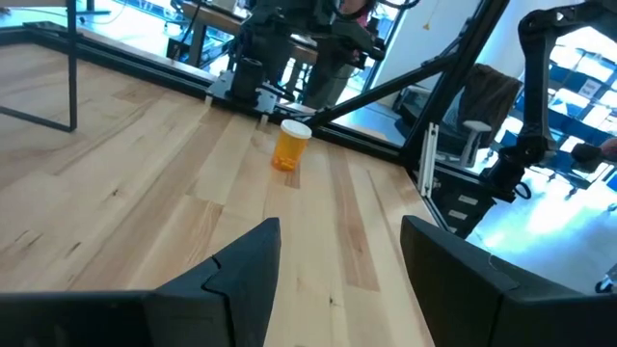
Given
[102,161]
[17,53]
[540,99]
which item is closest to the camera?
[102,161]

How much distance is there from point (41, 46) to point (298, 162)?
47.6 centimetres

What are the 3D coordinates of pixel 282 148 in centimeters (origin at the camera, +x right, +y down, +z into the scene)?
(-4.1, -4.0, 45.0)

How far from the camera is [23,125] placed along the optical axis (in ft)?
1.105

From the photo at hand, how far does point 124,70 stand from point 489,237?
2.751m

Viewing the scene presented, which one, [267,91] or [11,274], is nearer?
[11,274]

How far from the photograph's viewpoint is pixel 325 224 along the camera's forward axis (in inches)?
15.15

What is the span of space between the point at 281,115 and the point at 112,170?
1.114ft

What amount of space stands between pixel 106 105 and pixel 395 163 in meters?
0.523

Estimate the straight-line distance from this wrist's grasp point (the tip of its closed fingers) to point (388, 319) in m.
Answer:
0.223

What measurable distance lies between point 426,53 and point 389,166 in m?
3.998

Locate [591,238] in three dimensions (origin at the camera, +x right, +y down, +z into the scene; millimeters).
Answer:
(3010, 669, 3325)

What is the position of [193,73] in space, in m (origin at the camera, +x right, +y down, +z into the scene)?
(-0.239, -0.208, 0.628)

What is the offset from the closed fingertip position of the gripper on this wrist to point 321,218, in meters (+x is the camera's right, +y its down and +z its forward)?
(0.002, 0.033, 0.282)

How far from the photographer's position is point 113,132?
0.387 m

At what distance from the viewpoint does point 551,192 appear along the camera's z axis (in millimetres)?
4162

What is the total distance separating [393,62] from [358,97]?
3913 millimetres

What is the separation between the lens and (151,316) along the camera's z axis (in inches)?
1.45

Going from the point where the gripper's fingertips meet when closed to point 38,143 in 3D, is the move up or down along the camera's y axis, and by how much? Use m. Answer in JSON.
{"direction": "up", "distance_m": 0.054}

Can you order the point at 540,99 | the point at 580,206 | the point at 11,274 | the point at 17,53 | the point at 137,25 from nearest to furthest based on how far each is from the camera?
the point at 11,274 < the point at 17,53 < the point at 540,99 < the point at 137,25 < the point at 580,206

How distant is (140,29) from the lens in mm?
3458

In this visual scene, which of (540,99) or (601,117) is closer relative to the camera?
(540,99)

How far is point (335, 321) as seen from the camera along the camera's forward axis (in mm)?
268

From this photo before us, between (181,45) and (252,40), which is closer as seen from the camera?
(252,40)

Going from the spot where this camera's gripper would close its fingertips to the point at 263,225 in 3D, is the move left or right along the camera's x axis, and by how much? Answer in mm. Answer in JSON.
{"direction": "left", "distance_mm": 25}

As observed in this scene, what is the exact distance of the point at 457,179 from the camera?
2.220 feet

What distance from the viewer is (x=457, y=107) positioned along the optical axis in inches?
91.87
